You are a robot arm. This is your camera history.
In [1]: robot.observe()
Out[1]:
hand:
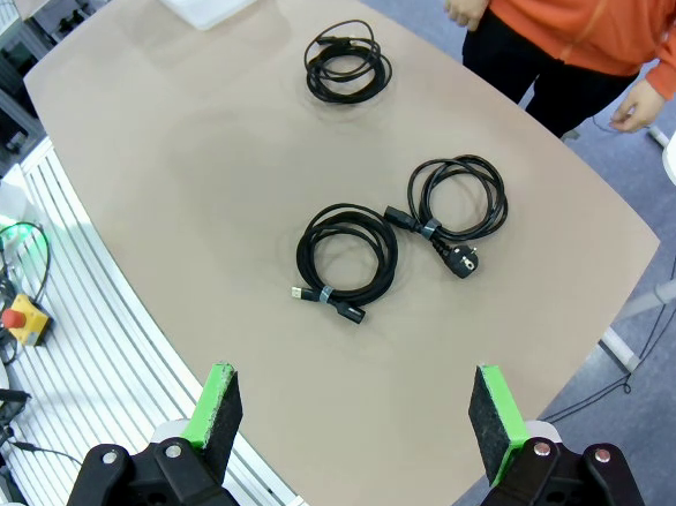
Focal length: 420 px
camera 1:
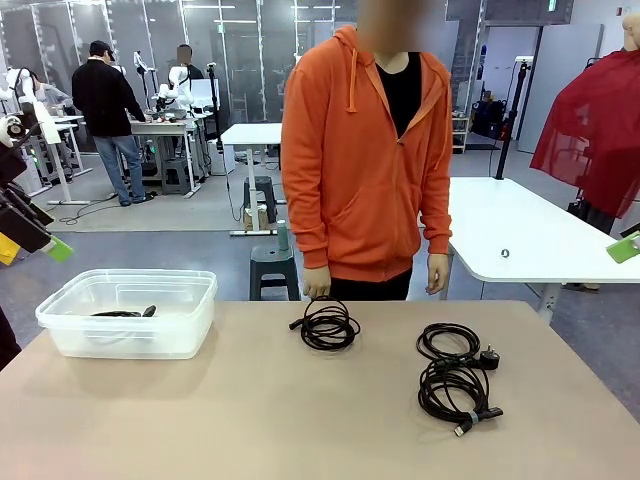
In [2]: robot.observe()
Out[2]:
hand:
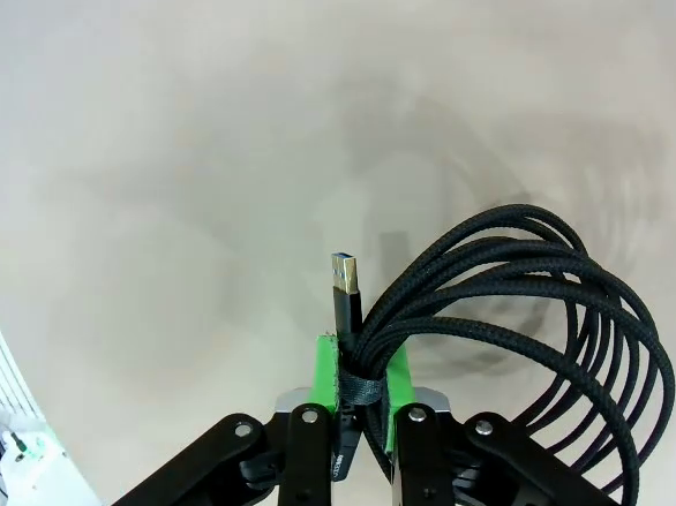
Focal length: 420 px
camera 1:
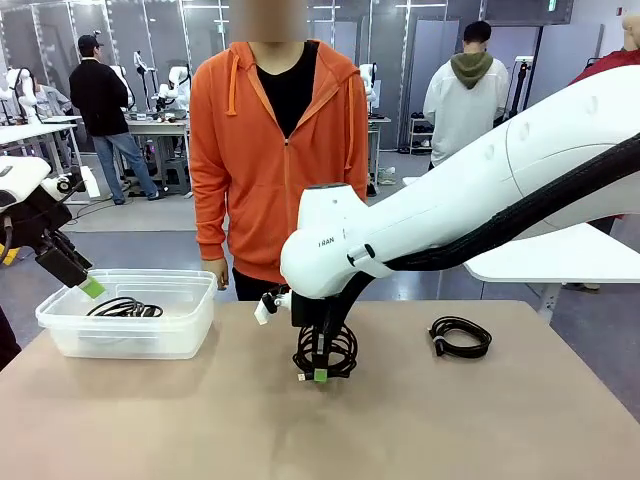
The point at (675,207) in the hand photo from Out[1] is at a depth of 137.1 cm.
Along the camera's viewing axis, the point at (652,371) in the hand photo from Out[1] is 119.6 cm out.
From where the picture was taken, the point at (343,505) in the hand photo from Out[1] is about 43.7 cm away.
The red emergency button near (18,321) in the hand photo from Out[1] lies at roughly 62.5 cm from the camera.
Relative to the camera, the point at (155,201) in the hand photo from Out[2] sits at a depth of 18.6 cm.
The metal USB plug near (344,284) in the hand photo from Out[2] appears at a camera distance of 13.8 cm.
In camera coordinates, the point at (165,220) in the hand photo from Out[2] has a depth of 18.9 cm.
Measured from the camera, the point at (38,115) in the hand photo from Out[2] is 17.5 cm away.
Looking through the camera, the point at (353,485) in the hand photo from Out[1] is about 44.4 cm away.
